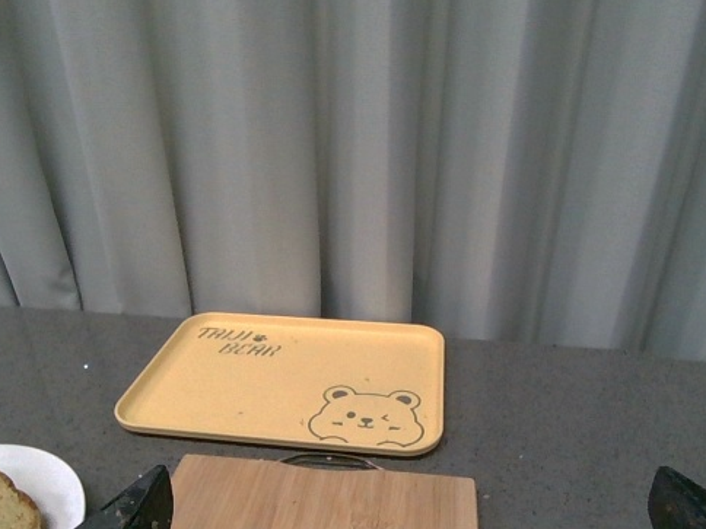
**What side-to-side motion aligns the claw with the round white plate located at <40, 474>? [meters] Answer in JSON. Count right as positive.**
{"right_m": -0.250}

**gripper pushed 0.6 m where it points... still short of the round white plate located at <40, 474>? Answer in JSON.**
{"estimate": false}

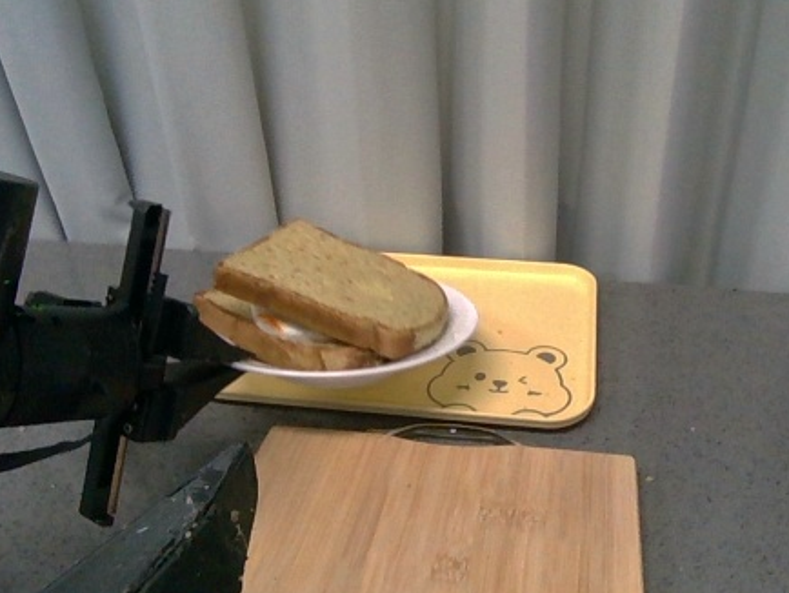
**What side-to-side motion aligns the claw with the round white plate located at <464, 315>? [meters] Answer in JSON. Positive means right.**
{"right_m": -0.020}

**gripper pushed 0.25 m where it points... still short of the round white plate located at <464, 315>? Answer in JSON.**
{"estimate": true}

